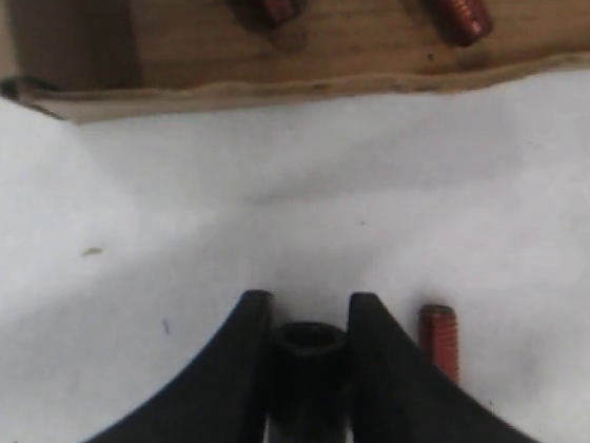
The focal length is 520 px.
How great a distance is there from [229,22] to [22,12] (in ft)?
0.154

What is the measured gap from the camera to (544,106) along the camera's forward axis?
13.6 centimetres

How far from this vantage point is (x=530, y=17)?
131 mm

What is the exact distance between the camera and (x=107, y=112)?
103 millimetres

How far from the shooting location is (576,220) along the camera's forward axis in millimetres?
141

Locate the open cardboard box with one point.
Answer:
(281, 92)

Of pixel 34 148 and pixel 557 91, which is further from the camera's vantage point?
pixel 557 91

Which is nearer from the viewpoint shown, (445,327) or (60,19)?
(60,19)

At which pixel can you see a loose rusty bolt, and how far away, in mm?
(440,340), 128 mm

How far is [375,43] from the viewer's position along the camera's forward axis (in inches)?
4.92

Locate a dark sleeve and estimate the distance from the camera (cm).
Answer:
(310, 352), 10.5 cm

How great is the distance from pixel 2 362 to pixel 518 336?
126 mm

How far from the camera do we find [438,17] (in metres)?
0.127

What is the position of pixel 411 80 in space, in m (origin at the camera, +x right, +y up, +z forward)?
(0.027, 0.033, 0.120)

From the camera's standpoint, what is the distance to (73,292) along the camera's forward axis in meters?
0.120

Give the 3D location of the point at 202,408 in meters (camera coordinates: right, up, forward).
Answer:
(-0.012, -0.025, 0.072)

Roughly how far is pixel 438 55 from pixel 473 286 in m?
0.060

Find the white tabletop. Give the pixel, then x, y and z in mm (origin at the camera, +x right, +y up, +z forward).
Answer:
(176,201), at (-28, 5, 122)

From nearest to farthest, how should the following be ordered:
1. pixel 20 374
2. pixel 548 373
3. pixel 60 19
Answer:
pixel 60 19 → pixel 20 374 → pixel 548 373

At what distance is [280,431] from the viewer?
0.356ft
